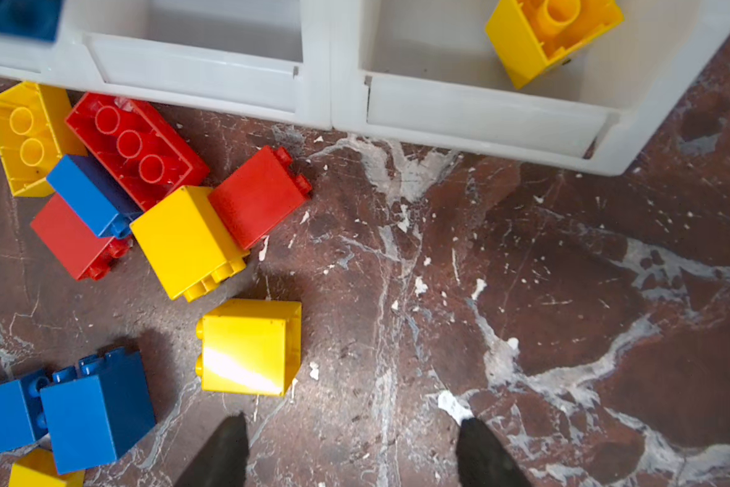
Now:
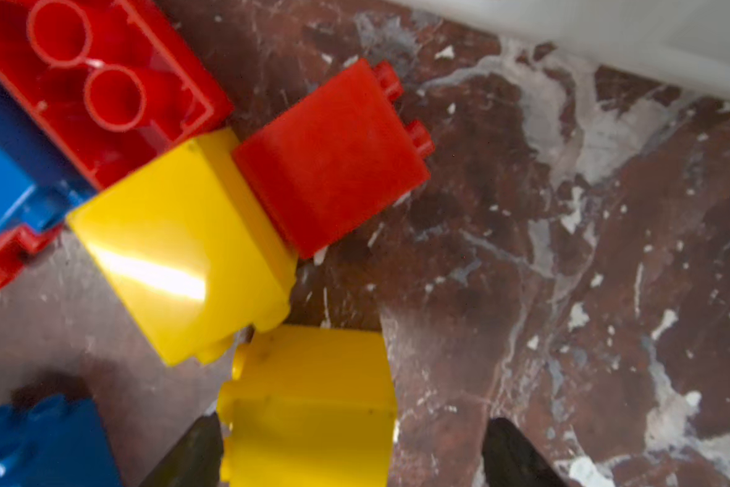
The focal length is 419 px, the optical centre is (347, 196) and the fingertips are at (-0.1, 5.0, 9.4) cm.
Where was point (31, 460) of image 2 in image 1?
[105, 368]
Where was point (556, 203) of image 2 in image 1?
[392, 215]
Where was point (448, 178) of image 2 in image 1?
[328, 205]
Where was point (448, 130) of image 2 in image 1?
[325, 179]
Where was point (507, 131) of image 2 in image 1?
[357, 177]
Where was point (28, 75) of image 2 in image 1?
[117, 164]
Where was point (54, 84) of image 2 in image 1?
[128, 168]
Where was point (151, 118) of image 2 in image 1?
[168, 178]
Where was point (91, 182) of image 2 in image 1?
[141, 210]
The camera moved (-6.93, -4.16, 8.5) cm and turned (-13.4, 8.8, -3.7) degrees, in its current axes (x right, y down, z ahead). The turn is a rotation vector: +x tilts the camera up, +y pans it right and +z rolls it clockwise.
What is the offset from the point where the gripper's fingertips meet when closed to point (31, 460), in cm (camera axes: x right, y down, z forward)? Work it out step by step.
Match in image 1: (105, 368)
Lens distortion: small
Without the rotation = (105, 368) rotated by (13.4, -8.8, 3.7) degrees = (22, 255)
Shift in y = 255 - 460 = -205 px
Pixels from centre = 255 - 196 = 59 px
Depth = (focal length * move down - pixels from centre * move ahead) / shift = (419 * (-4.16) - 59 * 8.5) / (-205) = (-1743.04 - 501.5) / (-205) = -2244.54 / (-205) = 10.9 cm
Right of the camera ~ -8.2 cm
Down from the camera ~ 6.4 cm
From the fingertips = (right, down, depth) - fingertips = (-8.2, 6.4, 10.9) - (-0.1, 5.0, 9.4) = (-8.1, 1.4, 1.5) cm
Between the fingers? no
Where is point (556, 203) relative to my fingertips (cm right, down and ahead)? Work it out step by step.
Match in image 1: (392, 215)
Lens distortion: small
Without the rotation = (392, 215) rotated by (13.4, -8.8, 3.7) degrees = (329, 117)
Shift in x = 329 - 556 = -227 px
Pixels from centre = 329 - 347 = -18 px
Depth = (focal length * move right - pixels from centre * move ahead) / shift = (419 * (-6.93) - (-18) * 8.5) / (-227) = (-2903.67 - (-153)) / (-227) = -2750.67 / (-227) = 12.1 cm
Right of the camera = (x - centre x) * depth / focal length = (556 - 347) * 12.1 / 419 = 6.0 cm
Down from the camera = (y - centre y) * depth / focal length = (203 - 196) * 12.1 / 419 = 0.2 cm
From the fingertips = (right, down, depth) - fingertips = (6.0, 0.2, 12.1) - (-0.1, 5.0, 9.4) = (6.1, -4.8, 2.7) cm
Between the fingers? no
